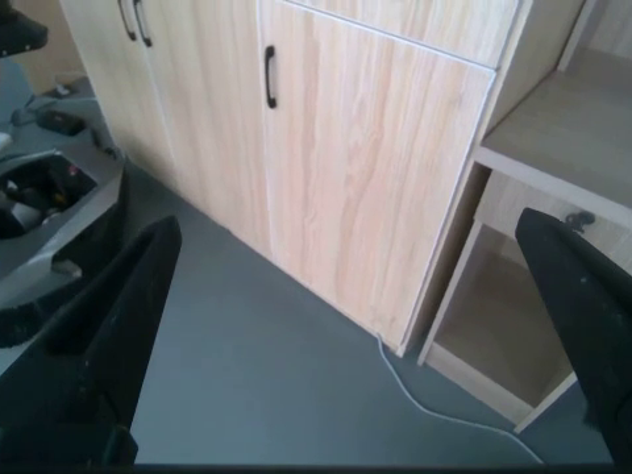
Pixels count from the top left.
<question>Which one is closer to the lens, the surface at (332, 82) or the surface at (315, 163), in this image? Answer in JSON.</question>
<answer>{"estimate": "surface at (332, 82)"}</answer>
<question>Depth ordering question: the surface at (175, 163) in front of the surface at (593, 24) relative to the camera? Answer in JSON.</question>
<answer>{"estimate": false}</answer>
<question>Next: the surface at (290, 207) or the surface at (80, 49), which is closer to the camera? Answer in JSON.</question>
<answer>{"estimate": "surface at (290, 207)"}</answer>
<question>I'd like the distance from the camera to the surface at (429, 412). (in inches) Answer in JSON.</question>
<answer>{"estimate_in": 41.1}</answer>
